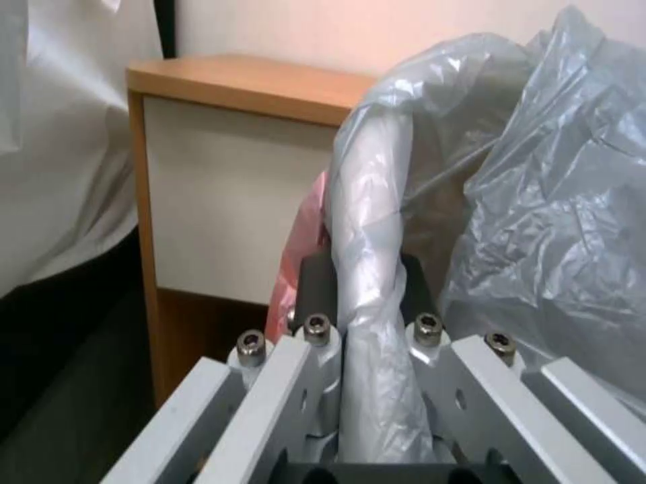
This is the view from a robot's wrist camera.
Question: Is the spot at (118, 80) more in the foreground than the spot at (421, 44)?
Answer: yes

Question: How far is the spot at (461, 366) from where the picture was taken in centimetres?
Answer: 8.1

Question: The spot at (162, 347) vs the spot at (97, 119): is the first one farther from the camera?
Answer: yes

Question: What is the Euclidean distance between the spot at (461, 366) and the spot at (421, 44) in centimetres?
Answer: 55.8

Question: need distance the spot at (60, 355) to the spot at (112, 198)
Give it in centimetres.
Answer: 15.0

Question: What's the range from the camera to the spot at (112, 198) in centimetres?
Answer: 36.8

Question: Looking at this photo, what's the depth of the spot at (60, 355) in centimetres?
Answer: 37.6

